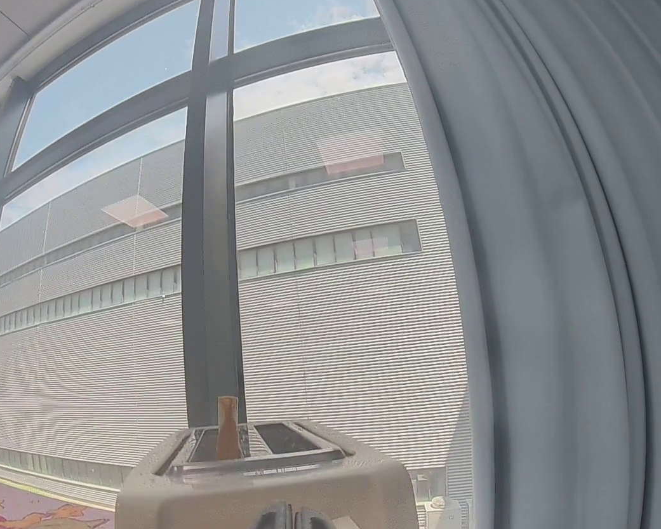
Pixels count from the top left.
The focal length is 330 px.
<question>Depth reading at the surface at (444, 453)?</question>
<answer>Roughly 25.4 inches from the viewpoint.</answer>
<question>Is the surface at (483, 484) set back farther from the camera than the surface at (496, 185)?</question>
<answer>nope</answer>
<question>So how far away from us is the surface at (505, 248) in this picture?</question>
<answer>I'd say 19.9 inches.</answer>
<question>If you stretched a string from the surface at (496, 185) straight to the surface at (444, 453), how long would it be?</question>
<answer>Roughly 22.1 inches.</answer>
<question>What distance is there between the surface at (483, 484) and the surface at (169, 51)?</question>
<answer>Best guess: 69.1 inches.</answer>
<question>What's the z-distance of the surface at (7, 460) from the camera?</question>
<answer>Somewhere near 33.3 inches.</answer>
